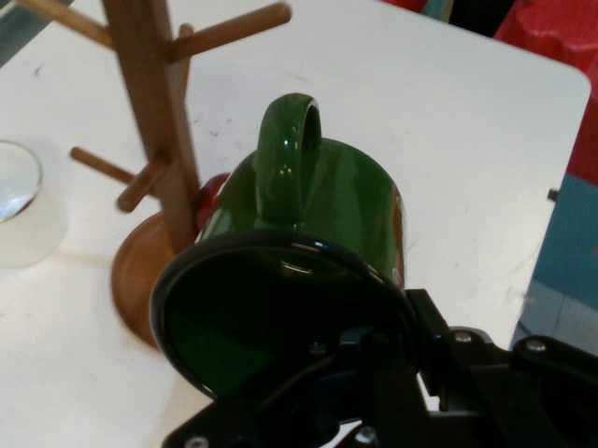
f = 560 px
Prompt: How far away does the surface at <368, 123> sit from the point where this was shot? I need it in centimeters.
Response: 61.0 cm

Prompt: am i right that the surface at <316, 92> is further from camera than the surface at <141, 47>
Write 1 for yes and 0 for no.
Response: 1

Prompt: how much behind the surface at <475, 352> is the surface at <560, 275>
I need it in centimeters.
Response: 98.0 cm

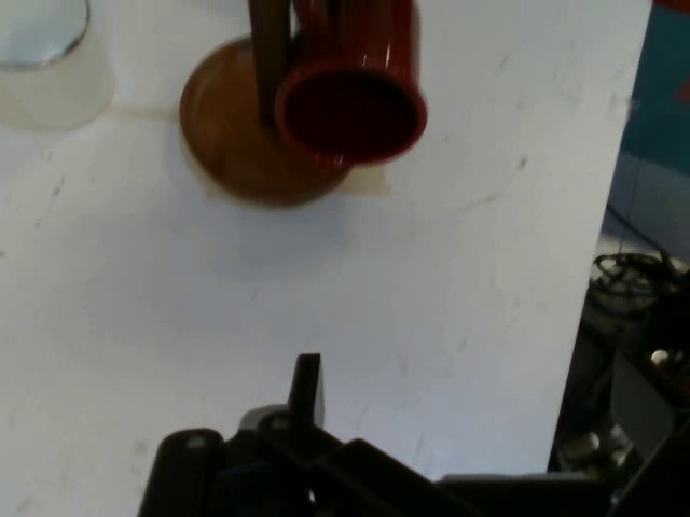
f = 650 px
Prompt: How far away does the red mug near <349, 102> sit from the point where this was shot? I need it in centimeters.
Response: 46.2 cm

Prompt: am i right that the surface at <240, 30> is further from camera than the surface at <359, 257>
Write 1 for yes and 0 for no.
Response: 1

